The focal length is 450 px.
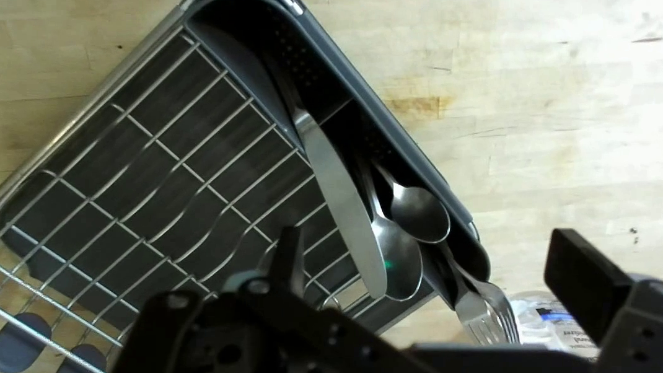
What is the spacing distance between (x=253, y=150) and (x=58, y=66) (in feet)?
0.64

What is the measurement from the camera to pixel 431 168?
36.0cm

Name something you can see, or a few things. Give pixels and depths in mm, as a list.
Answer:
- knife (340, 203): 286 mm

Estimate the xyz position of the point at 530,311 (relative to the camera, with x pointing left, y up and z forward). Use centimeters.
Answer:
(-24.3, -15.4, 55.2)

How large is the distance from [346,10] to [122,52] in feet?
0.69

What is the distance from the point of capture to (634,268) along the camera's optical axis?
0.58 metres

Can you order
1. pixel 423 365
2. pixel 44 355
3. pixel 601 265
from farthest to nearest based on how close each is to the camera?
pixel 44 355 → pixel 601 265 → pixel 423 365

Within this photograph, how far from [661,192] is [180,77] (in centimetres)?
54.7

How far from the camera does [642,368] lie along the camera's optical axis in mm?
79

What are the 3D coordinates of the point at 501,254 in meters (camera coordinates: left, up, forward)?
(-0.209, -0.083, 0.554)

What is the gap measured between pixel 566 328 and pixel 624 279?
45.8 cm

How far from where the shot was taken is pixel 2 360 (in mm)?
387

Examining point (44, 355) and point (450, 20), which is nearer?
point (450, 20)

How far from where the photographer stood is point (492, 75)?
18.02 inches

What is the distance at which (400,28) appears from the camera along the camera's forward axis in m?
0.43

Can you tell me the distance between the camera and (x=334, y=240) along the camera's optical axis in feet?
1.54

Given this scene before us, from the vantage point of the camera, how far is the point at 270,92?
32.2 cm
